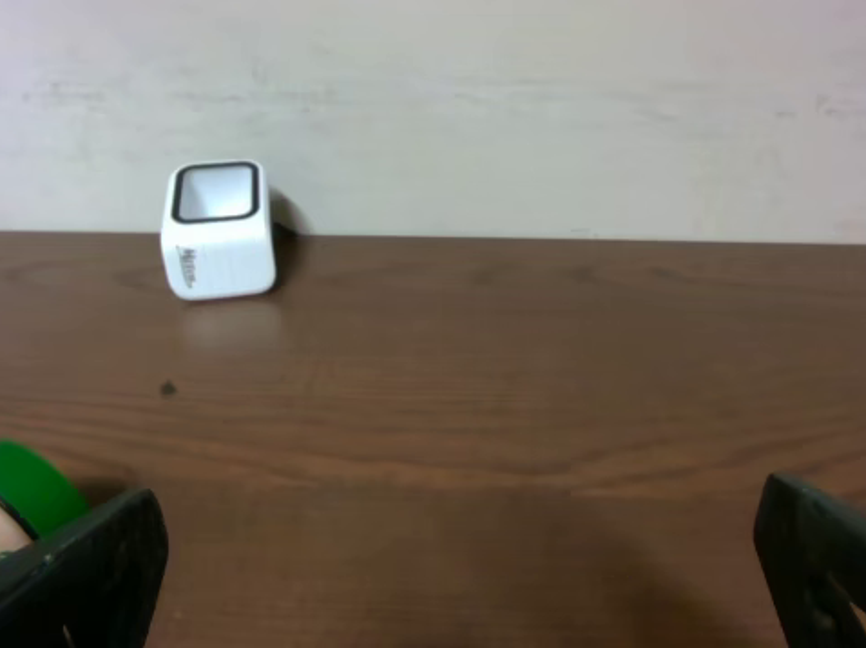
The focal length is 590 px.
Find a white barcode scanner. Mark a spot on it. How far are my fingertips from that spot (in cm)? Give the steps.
Where the fingertips would meet: at (448, 535), depth ≈ 9.5 cm
White barcode scanner: at (214, 225), depth ≈ 47.2 cm
Forward = object depth − fingertip depth = 47.2 − 9.5 = 37.7 cm
Right of the fingertips ≈ -18.9 cm
Down from the fingertips ≈ -11.1 cm
Total distance = √(forward² + right² + down²) = √(37.7² + (-18.9)² + (-11.1)²) = 43.6 cm
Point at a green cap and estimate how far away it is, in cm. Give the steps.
Location: (6, 467)
Edges: (7, 505), (40, 458)
Size in pixels = √((40 − 7)² + (505 − 458)²) = 57 px
Actual size ≈ 2.4 cm
Distance from the camera = focal length × actual size ÷ size in pixels = 590 × 2.4 ÷ 57 = 24.8 cm
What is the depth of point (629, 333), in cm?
44.7
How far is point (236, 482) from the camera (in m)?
0.323
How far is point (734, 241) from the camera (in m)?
0.581
